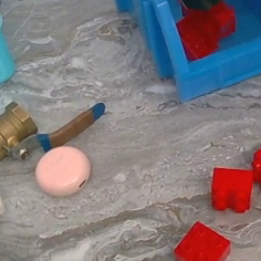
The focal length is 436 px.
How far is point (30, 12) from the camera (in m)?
0.575
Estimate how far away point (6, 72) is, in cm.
48.5
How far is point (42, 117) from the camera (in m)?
0.455
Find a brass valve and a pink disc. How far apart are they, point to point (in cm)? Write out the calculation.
Brass valve: at (7, 130), depth ~ 40.7 cm
Pink disc: at (63, 169), depth ~ 38.6 cm
Offset in the image plane ~ 6.8 cm
Depth offset = 40.7 - 38.6 = 2.1 cm
Total distance = sqrt(offset in the image plane**2 + depth offset**2) = sqrt(6.8**2 + 2.1**2) = 7.1 cm
